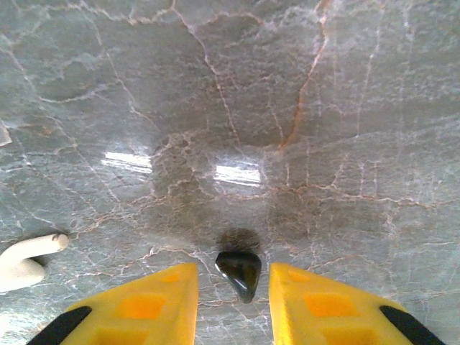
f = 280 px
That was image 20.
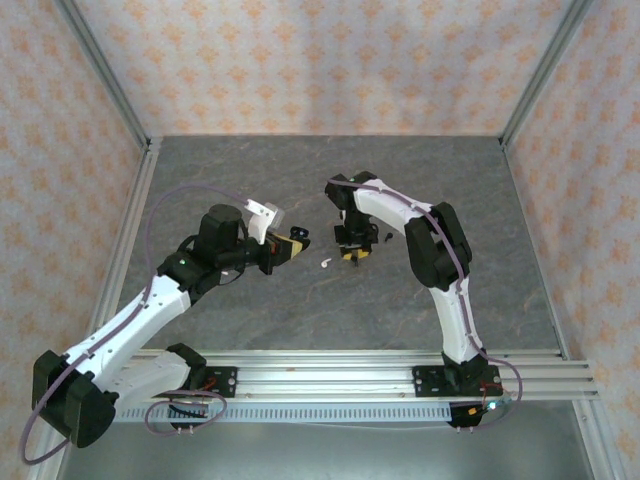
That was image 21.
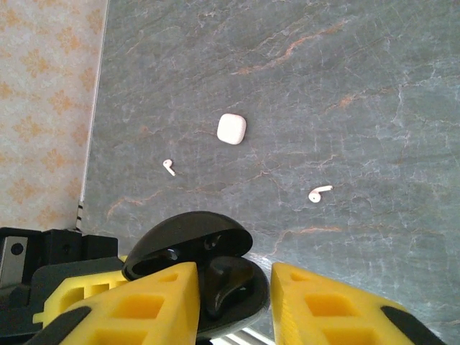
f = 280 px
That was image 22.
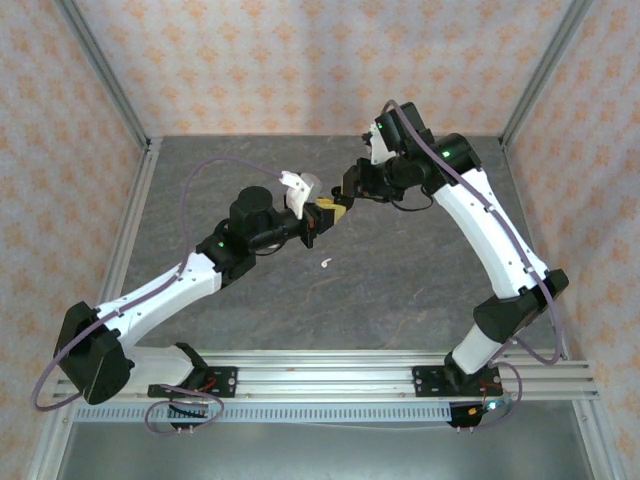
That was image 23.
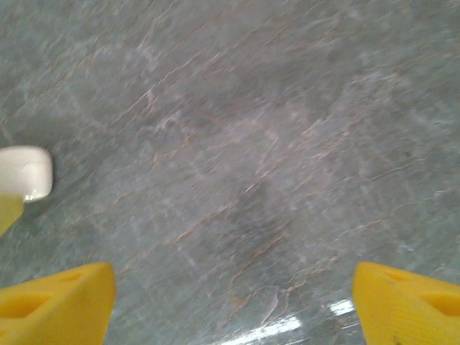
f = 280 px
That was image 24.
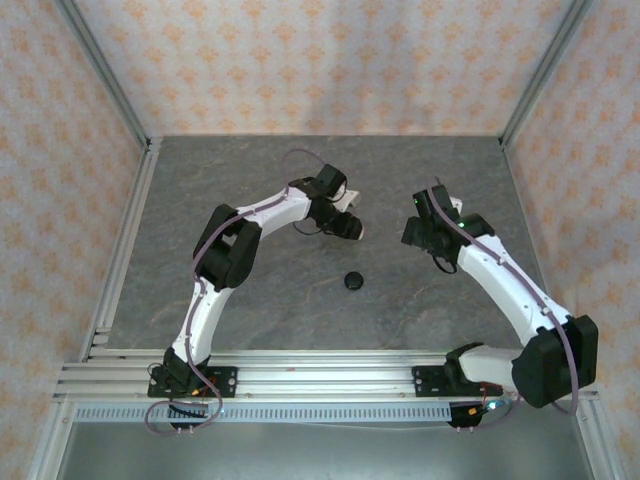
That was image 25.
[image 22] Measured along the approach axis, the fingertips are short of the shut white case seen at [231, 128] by 34.7 cm.
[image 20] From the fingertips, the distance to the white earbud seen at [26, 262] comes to 7.7 cm.
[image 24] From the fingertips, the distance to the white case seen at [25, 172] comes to 22.6 cm.
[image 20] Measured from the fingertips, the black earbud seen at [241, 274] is 0.6 cm away.
